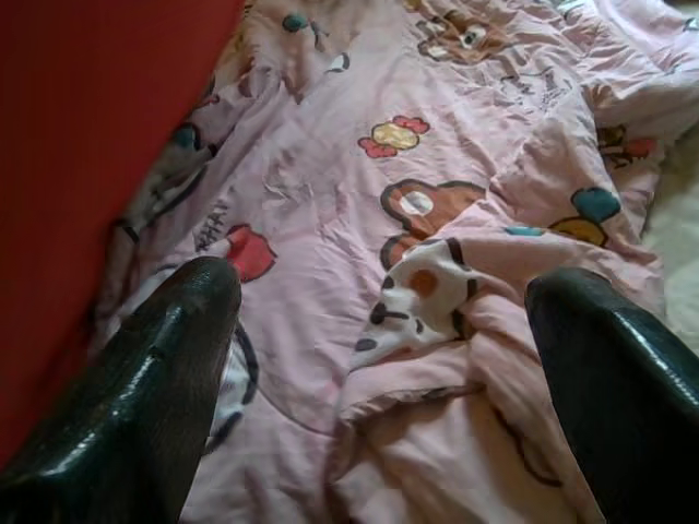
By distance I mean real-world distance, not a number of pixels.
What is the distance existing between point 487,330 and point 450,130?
1.029ft

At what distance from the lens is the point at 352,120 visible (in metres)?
0.52

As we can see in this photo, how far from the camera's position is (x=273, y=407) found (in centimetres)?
30.4

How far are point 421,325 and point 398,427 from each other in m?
0.07

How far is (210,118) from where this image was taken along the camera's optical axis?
530 mm

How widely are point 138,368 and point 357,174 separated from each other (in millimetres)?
433

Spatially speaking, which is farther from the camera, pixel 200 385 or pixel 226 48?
pixel 226 48

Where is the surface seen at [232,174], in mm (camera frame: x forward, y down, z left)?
(459, -93, 128)

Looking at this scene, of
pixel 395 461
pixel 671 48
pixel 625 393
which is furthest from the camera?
pixel 671 48

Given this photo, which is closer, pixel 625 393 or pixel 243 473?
pixel 625 393

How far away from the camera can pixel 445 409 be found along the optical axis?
0.951 feet

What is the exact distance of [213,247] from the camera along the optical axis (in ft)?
1.22

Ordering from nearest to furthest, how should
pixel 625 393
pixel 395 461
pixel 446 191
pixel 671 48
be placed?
pixel 625 393 < pixel 395 461 < pixel 446 191 < pixel 671 48

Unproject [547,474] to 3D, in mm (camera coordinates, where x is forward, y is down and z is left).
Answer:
(266, 129, -118)

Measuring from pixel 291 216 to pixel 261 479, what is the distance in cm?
23.4

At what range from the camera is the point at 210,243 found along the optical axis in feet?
1.24

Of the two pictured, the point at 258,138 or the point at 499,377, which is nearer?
the point at 499,377

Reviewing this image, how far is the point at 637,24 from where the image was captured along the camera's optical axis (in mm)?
669

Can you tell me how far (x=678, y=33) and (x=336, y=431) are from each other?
72.7 cm

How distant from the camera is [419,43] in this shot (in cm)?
70.1

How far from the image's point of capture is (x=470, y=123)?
0.55 m

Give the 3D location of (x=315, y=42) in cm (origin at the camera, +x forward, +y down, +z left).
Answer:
(64.4, -32.7, 5.8)
